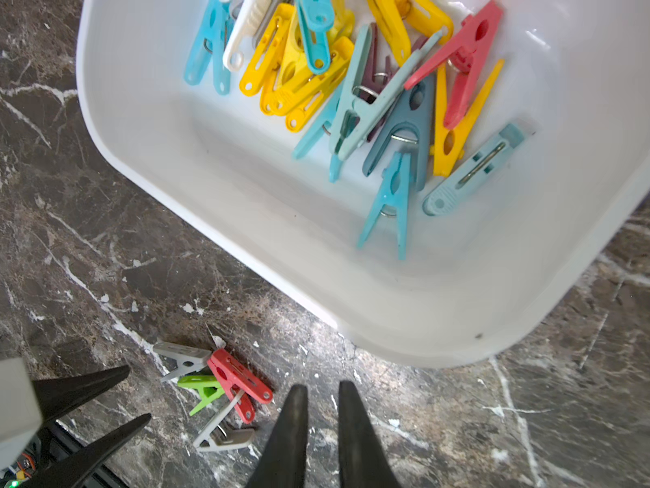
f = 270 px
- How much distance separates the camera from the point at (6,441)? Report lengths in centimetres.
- 9.6 centimetres
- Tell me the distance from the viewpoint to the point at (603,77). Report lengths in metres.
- 0.108 metres
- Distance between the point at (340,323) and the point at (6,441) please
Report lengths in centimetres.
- 12.6 centimetres
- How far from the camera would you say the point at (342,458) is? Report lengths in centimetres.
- 7.0 centimetres
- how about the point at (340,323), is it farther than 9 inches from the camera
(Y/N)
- N
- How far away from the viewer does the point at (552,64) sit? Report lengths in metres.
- 0.130 metres
